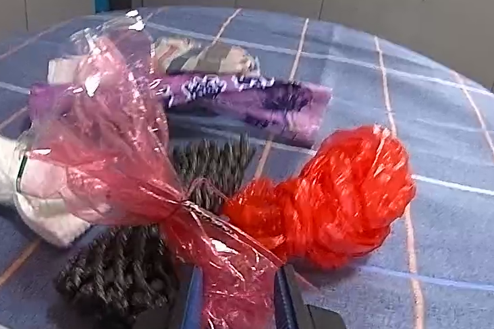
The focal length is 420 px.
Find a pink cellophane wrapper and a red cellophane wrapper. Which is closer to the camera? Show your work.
Pink cellophane wrapper: pixel (104, 129), depth ≈ 12.4 cm
Red cellophane wrapper: pixel (328, 214), depth ≈ 17.0 cm
Compare the depths: 12.4 < 17.0
Answer: pink cellophane wrapper
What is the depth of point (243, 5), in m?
1.786
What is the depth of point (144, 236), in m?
0.164
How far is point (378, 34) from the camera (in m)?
1.696
